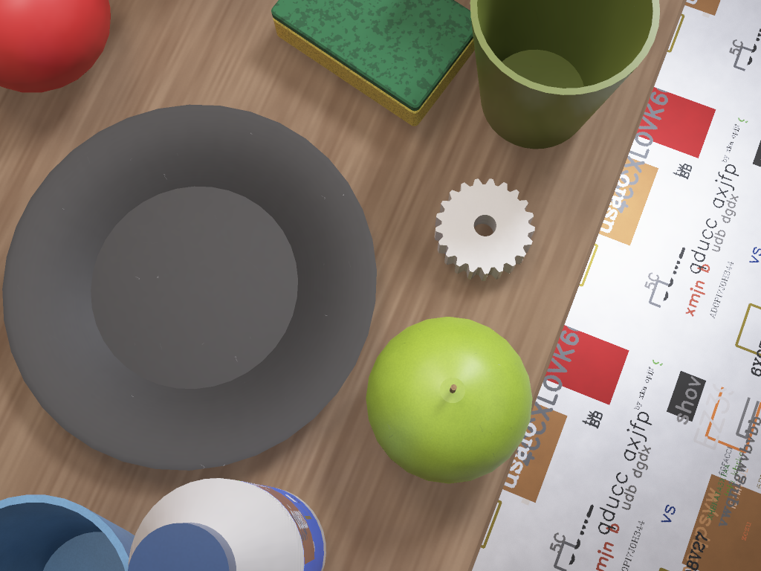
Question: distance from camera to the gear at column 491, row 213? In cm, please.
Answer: 48.7cm

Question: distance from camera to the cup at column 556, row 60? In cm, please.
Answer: 51.7cm

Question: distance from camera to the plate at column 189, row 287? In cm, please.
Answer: 49.4cm

